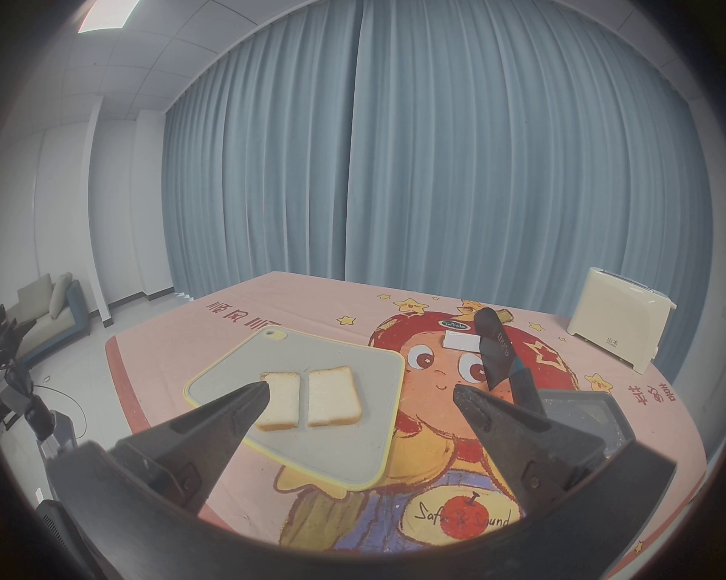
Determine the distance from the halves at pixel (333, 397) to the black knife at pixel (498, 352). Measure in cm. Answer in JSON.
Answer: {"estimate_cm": 21.6}
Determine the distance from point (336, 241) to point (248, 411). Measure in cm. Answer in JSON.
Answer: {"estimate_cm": 107.7}
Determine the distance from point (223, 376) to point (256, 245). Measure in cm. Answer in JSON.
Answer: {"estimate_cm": 140.5}
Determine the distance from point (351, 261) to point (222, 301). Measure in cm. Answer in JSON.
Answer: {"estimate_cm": 73.3}
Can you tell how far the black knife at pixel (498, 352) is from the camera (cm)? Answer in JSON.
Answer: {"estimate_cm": 22.2}
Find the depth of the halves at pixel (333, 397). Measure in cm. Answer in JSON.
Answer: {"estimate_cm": 20.1}
